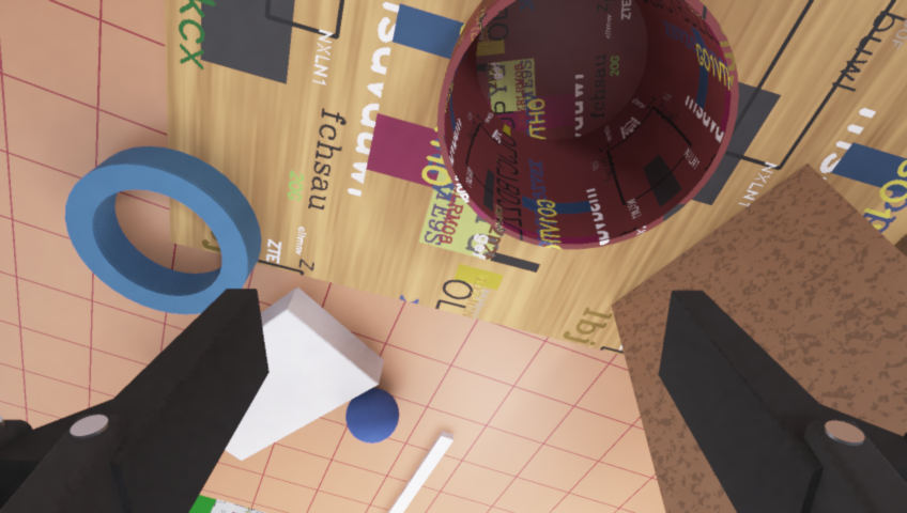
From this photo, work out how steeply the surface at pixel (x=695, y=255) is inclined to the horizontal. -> 90 degrees
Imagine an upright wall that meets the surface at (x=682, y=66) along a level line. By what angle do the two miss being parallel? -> 7 degrees
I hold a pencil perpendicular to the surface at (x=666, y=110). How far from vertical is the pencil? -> 82 degrees
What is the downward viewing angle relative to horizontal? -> 55 degrees
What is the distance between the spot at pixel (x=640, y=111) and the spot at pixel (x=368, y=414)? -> 26.9cm
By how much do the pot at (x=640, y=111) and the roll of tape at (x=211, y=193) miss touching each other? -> 14.9cm
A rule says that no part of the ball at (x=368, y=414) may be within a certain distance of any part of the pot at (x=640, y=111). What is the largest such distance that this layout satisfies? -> 21.1cm
